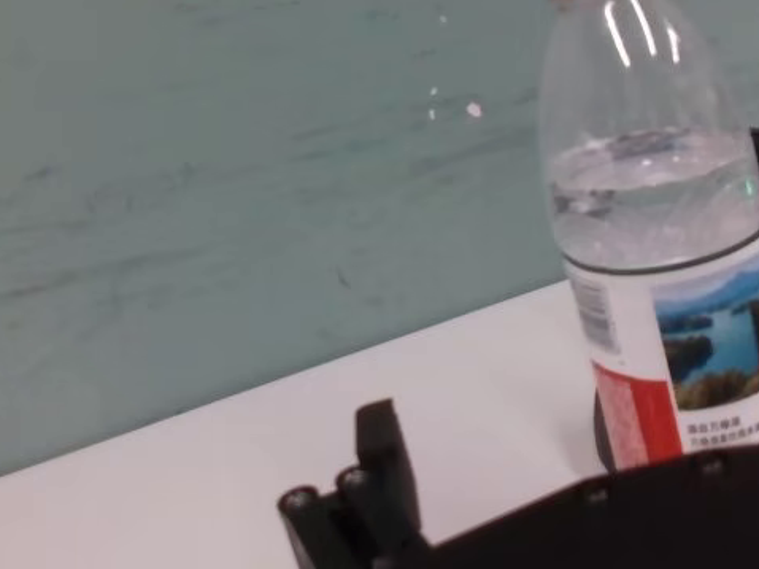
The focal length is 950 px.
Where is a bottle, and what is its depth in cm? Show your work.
Location: (661, 202)
Opposite edges: (548, 203), (756, 161)
Size in the image = √((756 − 548)² + (203 − 161)²) = 212 px
Actual size ≈ 6.2 cm
Depth = focal length × actual size / size in the image = 950 × 6.2 / 212 = 27.8 cm
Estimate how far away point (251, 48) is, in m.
0.543
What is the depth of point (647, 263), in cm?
28.0
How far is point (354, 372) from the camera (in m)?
0.564
